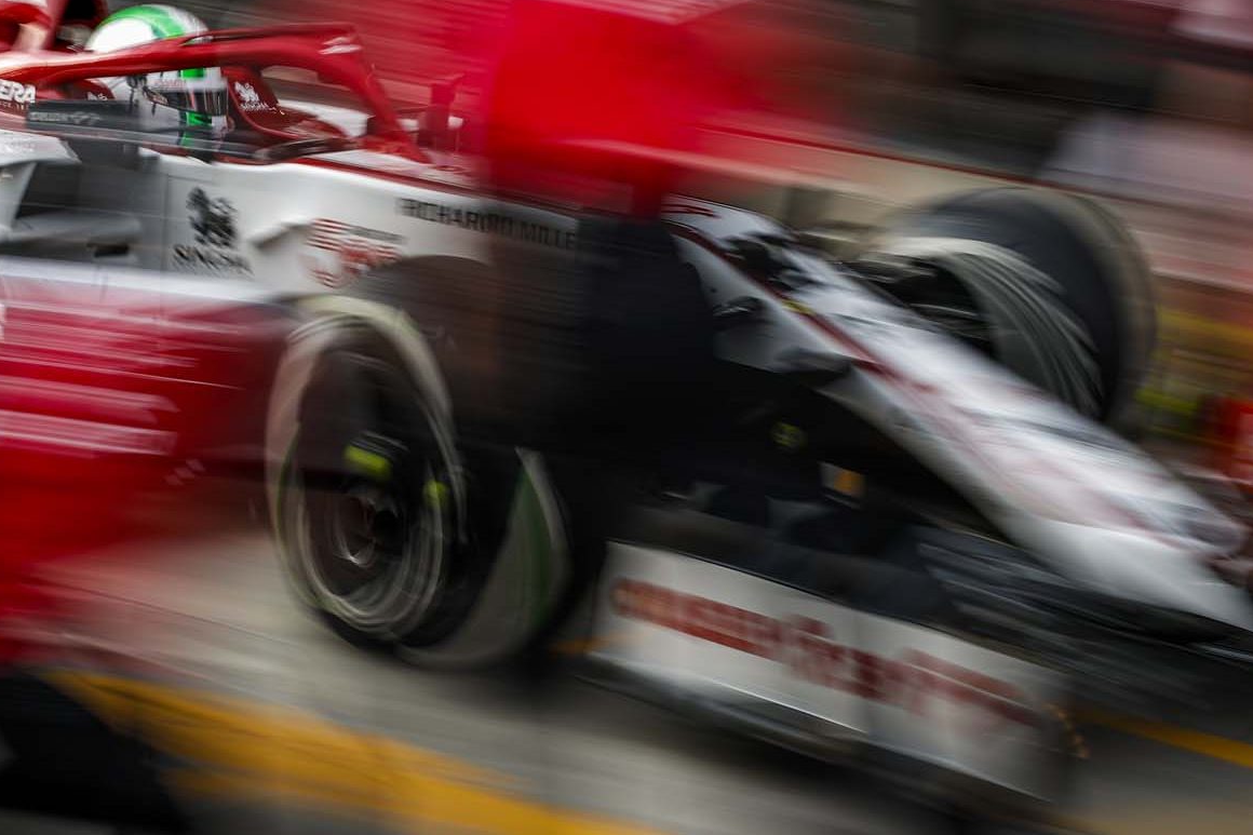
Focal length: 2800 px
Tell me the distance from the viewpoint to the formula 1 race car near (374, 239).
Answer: About 531 cm from the camera.
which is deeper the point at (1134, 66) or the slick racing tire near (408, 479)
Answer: The slick racing tire near (408, 479), by depth.
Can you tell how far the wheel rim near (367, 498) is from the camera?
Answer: Close to 476 cm.
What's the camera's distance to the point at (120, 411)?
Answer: About 477 cm from the camera.
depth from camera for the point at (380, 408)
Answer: Maybe 457 cm.
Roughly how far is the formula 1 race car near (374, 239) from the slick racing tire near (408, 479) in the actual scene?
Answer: ~75 cm
